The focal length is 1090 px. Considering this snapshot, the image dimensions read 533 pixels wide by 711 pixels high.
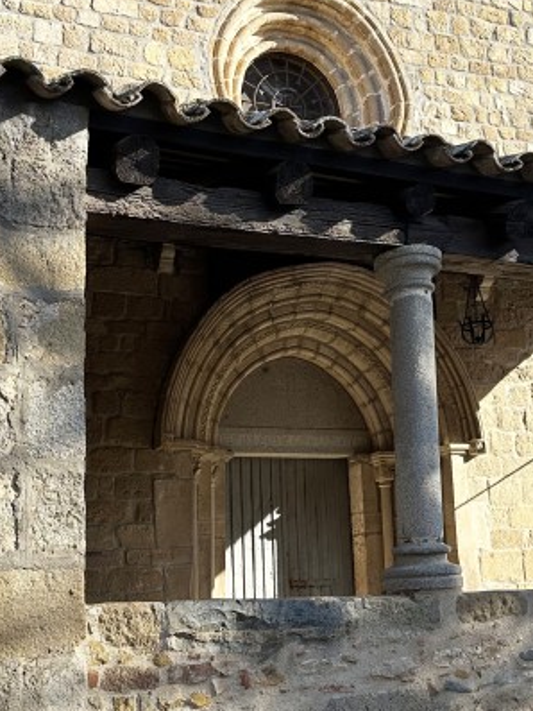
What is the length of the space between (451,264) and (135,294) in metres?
2.61

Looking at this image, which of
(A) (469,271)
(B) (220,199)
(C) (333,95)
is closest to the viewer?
(B) (220,199)

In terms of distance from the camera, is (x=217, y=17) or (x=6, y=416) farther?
(x=217, y=17)

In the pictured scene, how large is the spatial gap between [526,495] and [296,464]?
164 centimetres

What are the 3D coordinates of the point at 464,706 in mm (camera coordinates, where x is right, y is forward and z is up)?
(739, 4113, -1313)

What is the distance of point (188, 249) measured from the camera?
717cm

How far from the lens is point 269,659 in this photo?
3.85 meters

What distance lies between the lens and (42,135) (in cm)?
392

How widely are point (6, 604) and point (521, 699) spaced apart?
202 centimetres

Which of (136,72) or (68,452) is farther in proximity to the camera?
(136,72)

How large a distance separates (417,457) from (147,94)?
182 centimetres

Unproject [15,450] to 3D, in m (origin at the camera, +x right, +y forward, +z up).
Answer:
(-0.85, 3.65, -0.32)

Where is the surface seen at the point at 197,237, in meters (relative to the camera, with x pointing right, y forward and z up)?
(-0.29, 4.55, 0.49)

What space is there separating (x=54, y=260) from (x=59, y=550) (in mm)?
1016

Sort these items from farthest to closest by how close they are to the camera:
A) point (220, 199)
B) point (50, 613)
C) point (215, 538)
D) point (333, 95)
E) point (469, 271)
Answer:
point (333, 95) > point (215, 538) > point (469, 271) > point (220, 199) > point (50, 613)

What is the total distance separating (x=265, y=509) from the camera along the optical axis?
7.83 metres

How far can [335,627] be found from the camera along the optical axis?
397cm

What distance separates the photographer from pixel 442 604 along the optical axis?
13.7ft

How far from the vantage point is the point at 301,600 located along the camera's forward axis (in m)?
3.98

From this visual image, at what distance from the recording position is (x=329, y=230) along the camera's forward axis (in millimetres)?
4603

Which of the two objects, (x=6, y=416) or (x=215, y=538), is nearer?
(x=6, y=416)

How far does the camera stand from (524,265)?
16.6ft

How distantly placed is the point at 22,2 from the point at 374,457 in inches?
152
